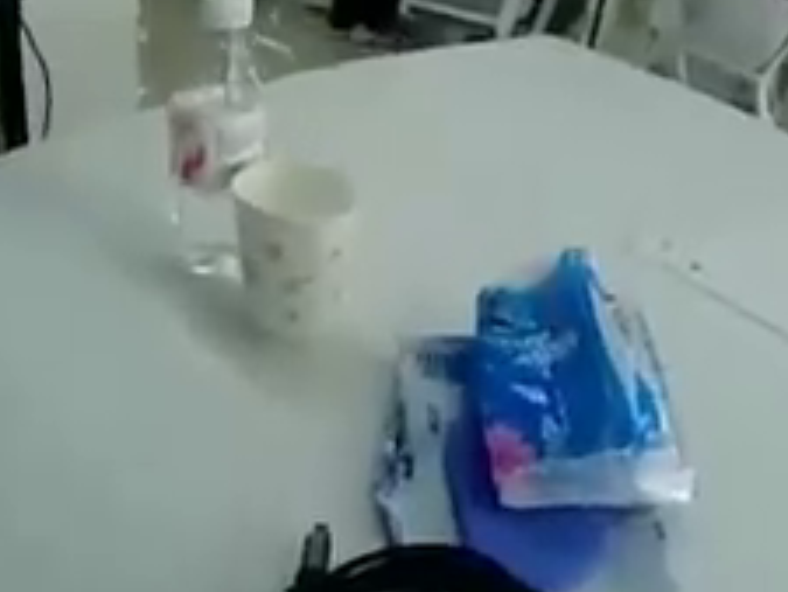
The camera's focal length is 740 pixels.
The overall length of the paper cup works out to 9.9 cm.
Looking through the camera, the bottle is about 37.8 cm away.
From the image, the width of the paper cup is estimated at 5.8 cm.
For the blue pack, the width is 9.2 cm.
